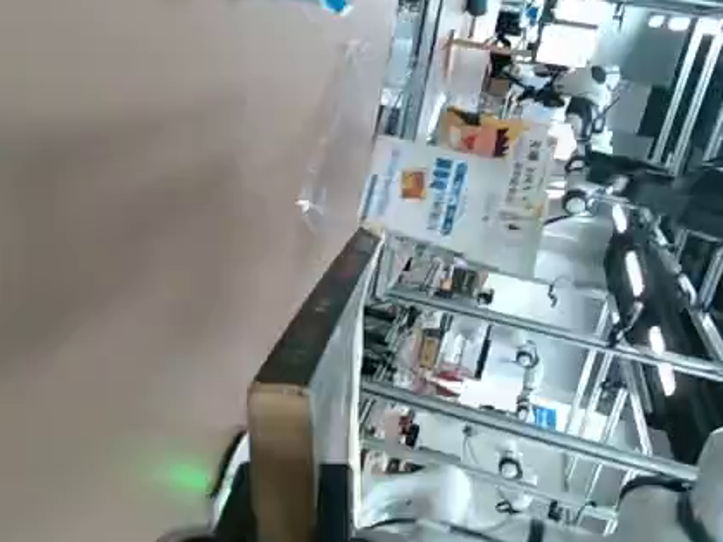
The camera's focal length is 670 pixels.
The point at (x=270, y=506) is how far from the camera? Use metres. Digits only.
0.124
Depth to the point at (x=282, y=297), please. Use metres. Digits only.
1.152
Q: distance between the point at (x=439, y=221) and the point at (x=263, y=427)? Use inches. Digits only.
41.6
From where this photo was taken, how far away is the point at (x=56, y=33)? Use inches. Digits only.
18.2
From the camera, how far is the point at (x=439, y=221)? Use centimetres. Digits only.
116.4
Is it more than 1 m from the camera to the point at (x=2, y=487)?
no
